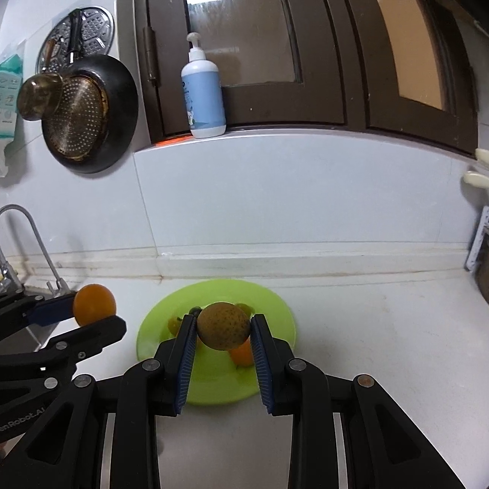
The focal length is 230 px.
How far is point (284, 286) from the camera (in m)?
0.391
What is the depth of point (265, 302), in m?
0.341
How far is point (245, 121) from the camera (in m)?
0.350
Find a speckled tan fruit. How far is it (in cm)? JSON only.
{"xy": [223, 326], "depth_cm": 10.8}
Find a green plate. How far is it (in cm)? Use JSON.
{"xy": [216, 382], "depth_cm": 24.3}
